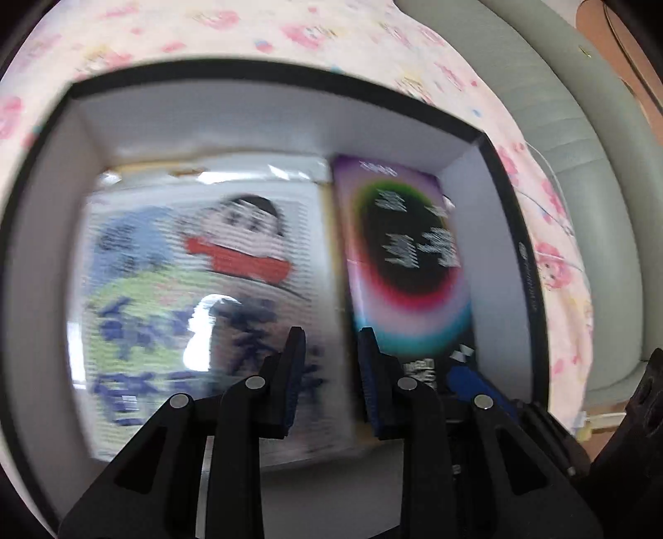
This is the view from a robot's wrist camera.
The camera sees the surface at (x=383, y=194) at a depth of 18 centimetres.
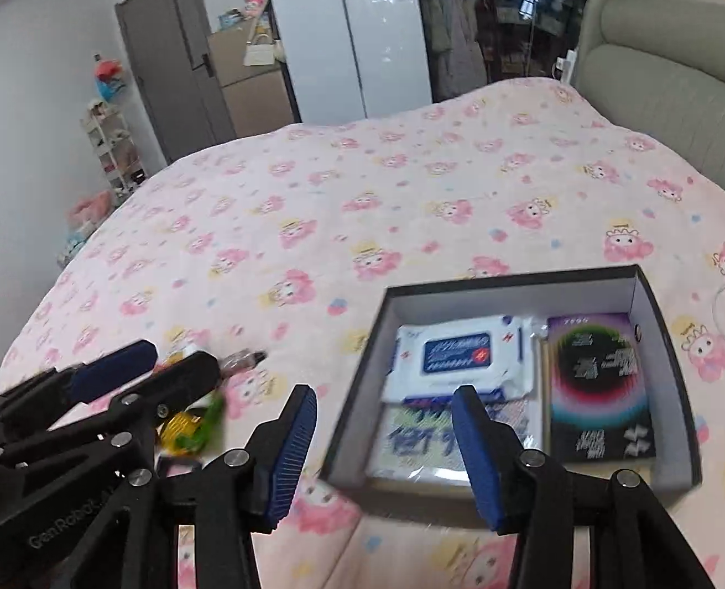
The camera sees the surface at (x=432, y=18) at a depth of 135 centimetres.
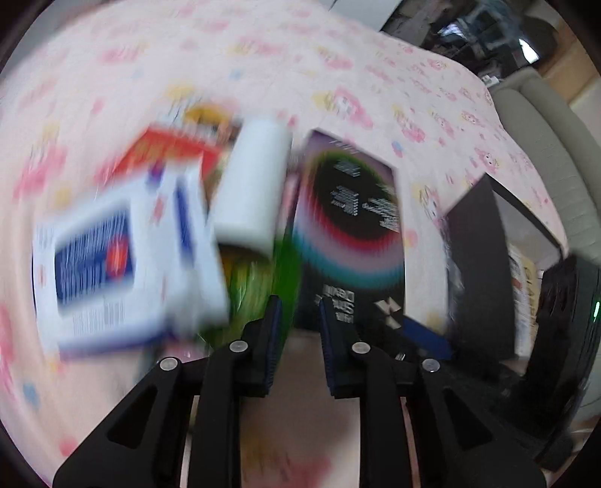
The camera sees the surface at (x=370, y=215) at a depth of 18 centimetres.
